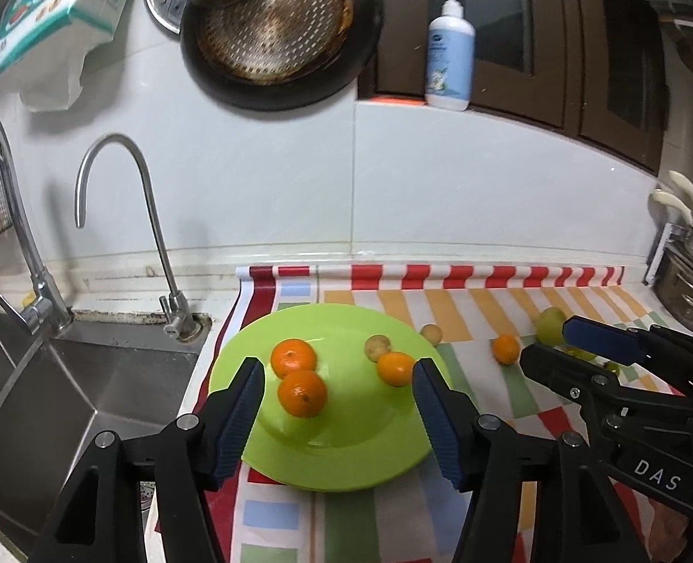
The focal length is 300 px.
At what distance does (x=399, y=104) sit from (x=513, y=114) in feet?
0.722

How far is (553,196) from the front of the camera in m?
0.383

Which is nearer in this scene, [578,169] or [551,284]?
[578,169]

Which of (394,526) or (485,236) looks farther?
(485,236)

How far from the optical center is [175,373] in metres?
0.303

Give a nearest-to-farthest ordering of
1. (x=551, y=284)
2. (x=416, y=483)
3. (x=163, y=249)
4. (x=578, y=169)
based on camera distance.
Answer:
(x=416, y=483), (x=163, y=249), (x=578, y=169), (x=551, y=284)

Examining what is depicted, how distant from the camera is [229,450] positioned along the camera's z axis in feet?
0.243

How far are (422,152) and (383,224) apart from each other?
0.110 m

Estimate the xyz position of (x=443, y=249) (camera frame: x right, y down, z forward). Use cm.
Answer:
(14.2, -4.7, 42.6)

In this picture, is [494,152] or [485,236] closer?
[494,152]

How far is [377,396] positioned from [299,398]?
7.9 centimetres

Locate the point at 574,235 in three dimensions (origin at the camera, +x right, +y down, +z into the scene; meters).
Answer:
(0.406, -0.084, 0.421)

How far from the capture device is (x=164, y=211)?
1.196 feet

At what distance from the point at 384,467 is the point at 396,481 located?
0.020 meters

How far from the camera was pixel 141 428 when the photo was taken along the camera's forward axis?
234mm

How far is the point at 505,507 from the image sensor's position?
0.150 feet

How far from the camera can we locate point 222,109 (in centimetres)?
30.2

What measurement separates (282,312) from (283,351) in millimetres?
86

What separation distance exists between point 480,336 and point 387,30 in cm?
43.1

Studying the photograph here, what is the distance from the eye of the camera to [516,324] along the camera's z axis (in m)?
0.362

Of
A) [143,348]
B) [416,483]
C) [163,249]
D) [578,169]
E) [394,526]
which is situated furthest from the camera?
[578,169]

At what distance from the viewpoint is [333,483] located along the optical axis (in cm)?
17.8

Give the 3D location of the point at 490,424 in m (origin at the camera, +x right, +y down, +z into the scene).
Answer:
(0.042, 0.041, 0.074)
